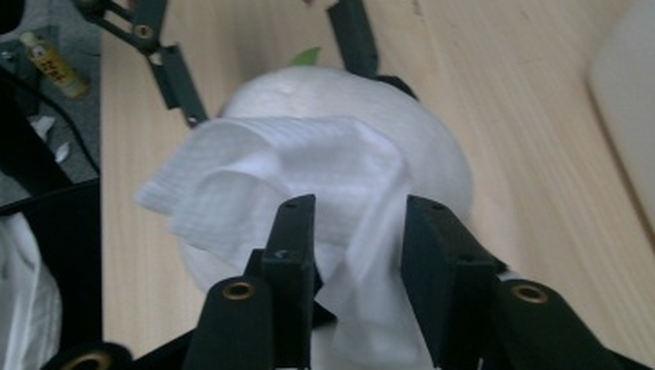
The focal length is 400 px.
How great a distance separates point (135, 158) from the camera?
277 millimetres

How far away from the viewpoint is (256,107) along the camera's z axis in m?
0.166

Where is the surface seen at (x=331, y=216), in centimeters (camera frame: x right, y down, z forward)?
(0.1, 0.9, 11.6)

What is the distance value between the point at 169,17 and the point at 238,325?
1.135 ft

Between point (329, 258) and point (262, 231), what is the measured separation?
0.024 meters

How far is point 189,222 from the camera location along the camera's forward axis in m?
0.120

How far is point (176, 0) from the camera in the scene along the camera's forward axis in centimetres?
34.6

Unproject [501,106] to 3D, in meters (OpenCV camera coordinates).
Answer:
(0.125, -0.057, 0.288)

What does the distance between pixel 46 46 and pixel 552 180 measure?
1.197 m

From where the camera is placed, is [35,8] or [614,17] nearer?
[614,17]

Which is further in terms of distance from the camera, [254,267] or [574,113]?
[574,113]

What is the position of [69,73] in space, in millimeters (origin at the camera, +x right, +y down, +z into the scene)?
(-710, -307, 1074)

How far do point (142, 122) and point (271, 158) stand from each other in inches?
8.74

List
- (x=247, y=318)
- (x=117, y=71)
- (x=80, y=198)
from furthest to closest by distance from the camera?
(x=80, y=198) > (x=117, y=71) > (x=247, y=318)

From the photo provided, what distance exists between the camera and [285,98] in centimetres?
16.4

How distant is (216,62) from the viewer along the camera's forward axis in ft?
1.030

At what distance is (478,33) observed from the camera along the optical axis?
1.046 ft

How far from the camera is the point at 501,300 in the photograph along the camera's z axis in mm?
67

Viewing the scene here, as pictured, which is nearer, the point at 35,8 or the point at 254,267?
the point at 254,267

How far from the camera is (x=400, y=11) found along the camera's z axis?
0.332 m

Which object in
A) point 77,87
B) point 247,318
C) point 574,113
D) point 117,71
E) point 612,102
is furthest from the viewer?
point 77,87

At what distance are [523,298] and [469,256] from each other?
0.038 ft

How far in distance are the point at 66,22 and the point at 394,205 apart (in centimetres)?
154.1
